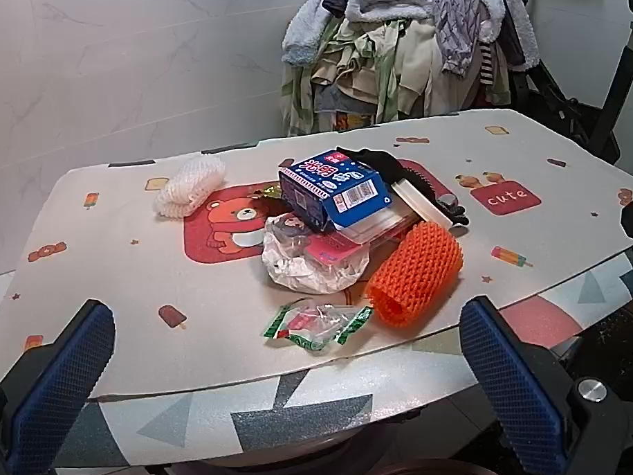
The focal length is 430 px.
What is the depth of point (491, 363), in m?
0.09
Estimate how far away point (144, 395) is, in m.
0.33
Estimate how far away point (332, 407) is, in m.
0.32
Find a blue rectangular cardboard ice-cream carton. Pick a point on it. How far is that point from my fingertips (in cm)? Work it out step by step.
Where the fingertips would meet: at (282, 289), depth ≈ 13.1 cm
Blue rectangular cardboard ice-cream carton: at (326, 188), depth ≈ 43.7 cm
Forward = object depth − fingertip depth = 43.7 − 13.1 = 30.6 cm
Right of the fingertips ≈ 4.5 cm
Down from the fingertips ≈ -2.4 cm
Total distance = √(forward² + right² + down²) = √(30.6² + 4.5² + (-2.4)²) = 31.0 cm
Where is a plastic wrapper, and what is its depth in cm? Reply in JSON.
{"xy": [306, 323], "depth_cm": 38.8}
